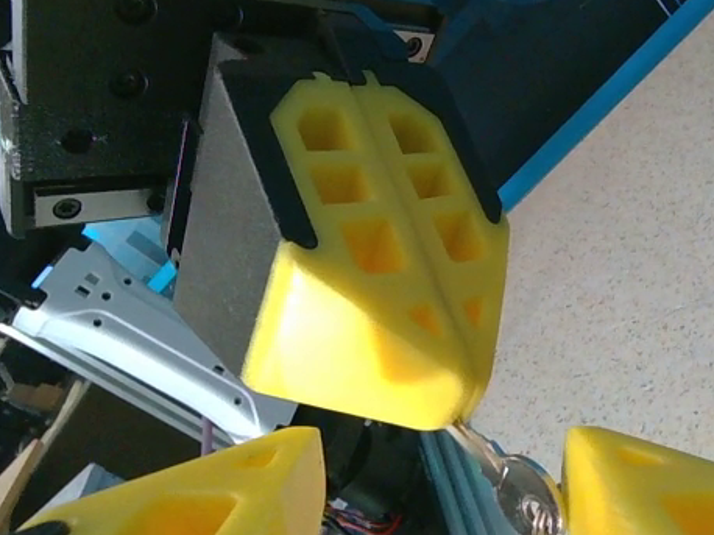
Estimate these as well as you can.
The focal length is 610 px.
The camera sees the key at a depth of 0.09 m.
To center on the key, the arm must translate right.
